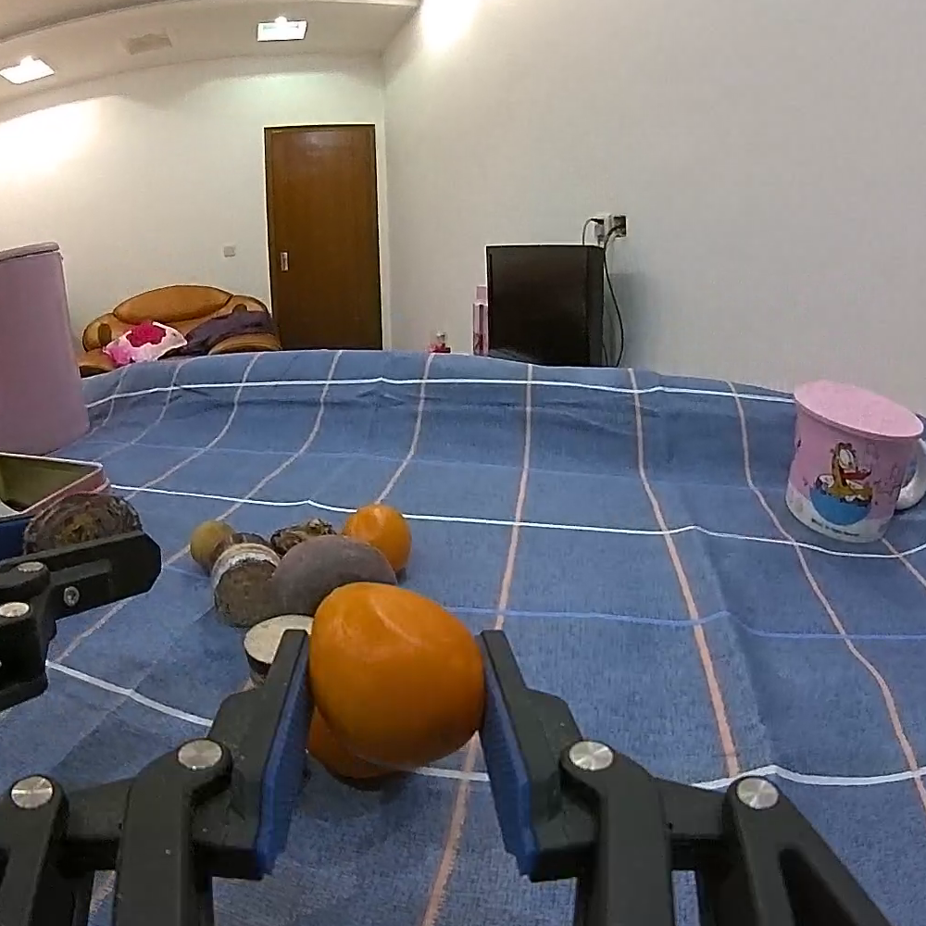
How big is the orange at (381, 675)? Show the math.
True size ≈ 3.2 cm
Opposite edges: (310, 675), (483, 675)
Apparent size = 483 - 310 = 173 px
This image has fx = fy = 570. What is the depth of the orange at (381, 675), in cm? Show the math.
Distance = focal length × true size / apparent size = 570 × 3.2 / 173 = 10.5 cm
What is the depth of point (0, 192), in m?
3.274
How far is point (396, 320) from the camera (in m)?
4.292
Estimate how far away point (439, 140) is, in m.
2.838
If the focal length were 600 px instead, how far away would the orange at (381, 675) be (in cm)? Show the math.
Distance = focal length × true size / apparent size = 600 × 3.2 / 173 = 11.1 cm
